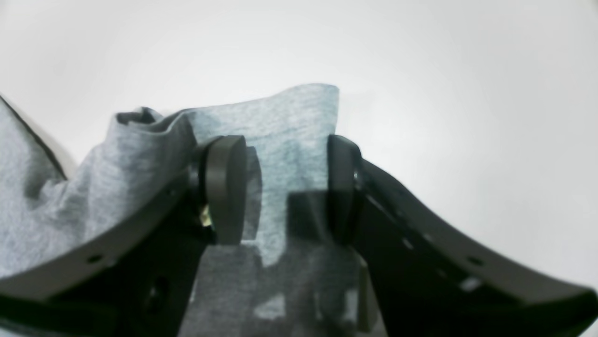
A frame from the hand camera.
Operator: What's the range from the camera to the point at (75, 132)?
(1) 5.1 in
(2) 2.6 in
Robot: 1
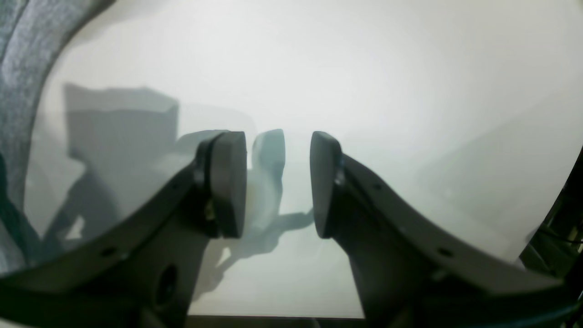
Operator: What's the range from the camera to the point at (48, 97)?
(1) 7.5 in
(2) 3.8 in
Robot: 2
